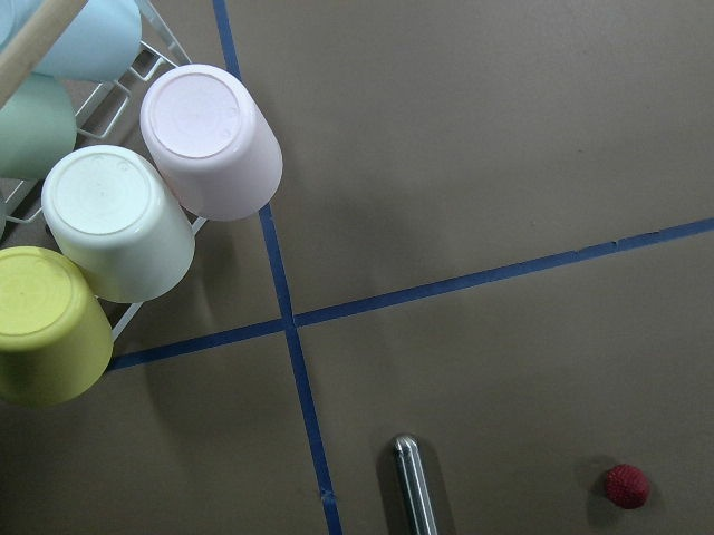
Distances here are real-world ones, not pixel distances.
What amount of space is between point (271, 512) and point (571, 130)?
37.9cm

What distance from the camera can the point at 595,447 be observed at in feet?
1.304

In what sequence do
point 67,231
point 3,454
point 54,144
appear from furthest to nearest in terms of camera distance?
point 3,454 → point 54,144 → point 67,231

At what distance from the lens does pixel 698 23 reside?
1.394ft

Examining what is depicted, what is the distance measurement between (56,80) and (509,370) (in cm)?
37.1

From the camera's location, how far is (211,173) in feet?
0.864

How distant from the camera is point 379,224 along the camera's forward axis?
40.9 centimetres

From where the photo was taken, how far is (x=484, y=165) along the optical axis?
41.4 centimetres

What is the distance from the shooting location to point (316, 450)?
1.296 ft

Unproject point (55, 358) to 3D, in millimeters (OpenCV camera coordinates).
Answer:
(-154, 45, 264)

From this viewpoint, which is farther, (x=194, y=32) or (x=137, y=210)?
(x=194, y=32)

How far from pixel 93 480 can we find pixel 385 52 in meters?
0.403

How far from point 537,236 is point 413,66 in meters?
0.169

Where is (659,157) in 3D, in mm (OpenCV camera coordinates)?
(243, -91, 416)

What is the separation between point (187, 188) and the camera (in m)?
0.279

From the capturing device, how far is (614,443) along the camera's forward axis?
398 mm

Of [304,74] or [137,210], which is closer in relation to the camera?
[137,210]

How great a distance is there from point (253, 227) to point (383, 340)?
0.134m

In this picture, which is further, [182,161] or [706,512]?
[706,512]

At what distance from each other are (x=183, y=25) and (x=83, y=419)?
0.321m

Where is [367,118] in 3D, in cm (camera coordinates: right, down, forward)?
(0.8, -12.2, 41.5)

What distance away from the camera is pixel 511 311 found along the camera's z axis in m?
0.405

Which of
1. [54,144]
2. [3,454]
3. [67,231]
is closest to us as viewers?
[67,231]
